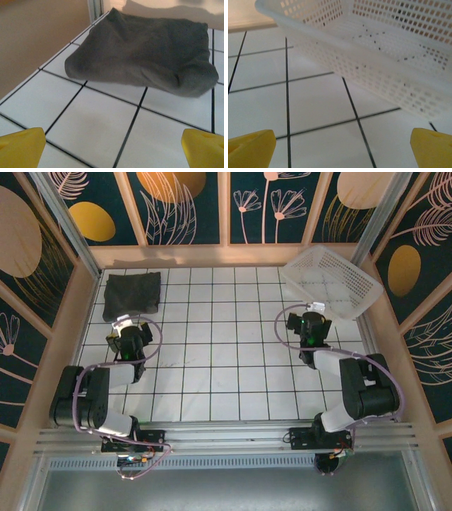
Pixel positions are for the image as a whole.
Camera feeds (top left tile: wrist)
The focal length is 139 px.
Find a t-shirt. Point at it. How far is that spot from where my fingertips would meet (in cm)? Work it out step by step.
Where the fingertips would meet: pixel (113, 135), depth ≈ 9.4 cm
T-shirt: pixel (147, 57), depth ≈ 21.1 cm
Forward = object depth - fingertip depth = 21.1 - 9.4 = 11.7 cm
Right of the fingertips ≈ 5.3 cm
Down from the fingertips ≈ -7.6 cm
Straight-line distance = √(forward² + right² + down²) = √(11.7² + 5.3² + (-7.6)²) = 14.9 cm
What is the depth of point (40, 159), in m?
0.16
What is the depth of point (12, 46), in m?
0.26
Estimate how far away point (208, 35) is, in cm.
26.8
